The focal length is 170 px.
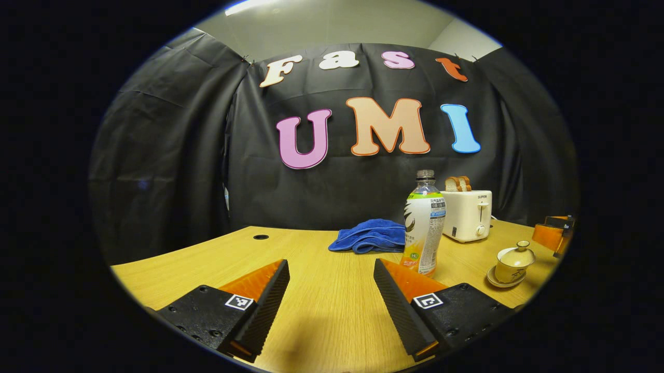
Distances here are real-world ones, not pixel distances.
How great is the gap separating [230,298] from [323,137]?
78.0 centimetres

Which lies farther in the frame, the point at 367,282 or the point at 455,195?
the point at 455,195

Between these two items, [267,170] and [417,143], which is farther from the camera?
[267,170]

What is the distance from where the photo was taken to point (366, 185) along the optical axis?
2.396ft

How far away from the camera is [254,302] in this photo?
0.066 metres

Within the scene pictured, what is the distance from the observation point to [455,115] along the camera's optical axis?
0.614 metres

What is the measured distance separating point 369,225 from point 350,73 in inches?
35.55

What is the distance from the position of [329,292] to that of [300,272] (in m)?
0.093

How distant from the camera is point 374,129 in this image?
0.705m

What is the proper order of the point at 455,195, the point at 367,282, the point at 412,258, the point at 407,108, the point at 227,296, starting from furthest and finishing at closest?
the point at 407,108 → the point at 455,195 → the point at 367,282 → the point at 412,258 → the point at 227,296

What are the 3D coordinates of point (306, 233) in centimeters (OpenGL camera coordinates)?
(-10.3, -19.2, -61.6)

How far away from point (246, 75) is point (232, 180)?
866mm

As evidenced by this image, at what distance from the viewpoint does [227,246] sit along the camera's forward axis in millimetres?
407

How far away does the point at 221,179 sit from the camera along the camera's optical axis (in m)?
0.712

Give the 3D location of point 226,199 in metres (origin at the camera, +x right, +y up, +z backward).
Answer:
(-0.547, -0.059, -0.728)

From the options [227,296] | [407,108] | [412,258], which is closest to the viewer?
[227,296]

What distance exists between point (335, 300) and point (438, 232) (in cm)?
19.3

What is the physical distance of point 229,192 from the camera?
2.377ft

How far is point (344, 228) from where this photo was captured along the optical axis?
0.760 metres

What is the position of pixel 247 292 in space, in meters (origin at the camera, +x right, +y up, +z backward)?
(-0.057, -0.077, -0.079)

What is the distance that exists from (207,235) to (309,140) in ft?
2.383

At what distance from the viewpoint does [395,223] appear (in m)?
0.474
